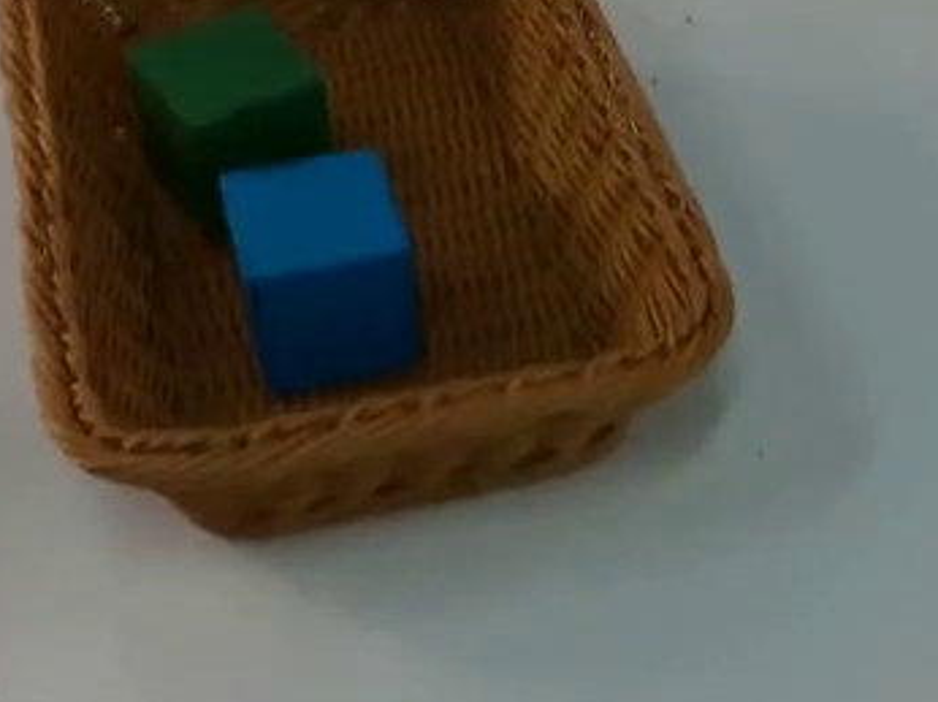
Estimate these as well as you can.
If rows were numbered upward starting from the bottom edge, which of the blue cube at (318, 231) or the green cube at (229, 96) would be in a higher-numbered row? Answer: the green cube
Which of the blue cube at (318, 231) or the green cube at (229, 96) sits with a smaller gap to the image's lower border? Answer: the blue cube
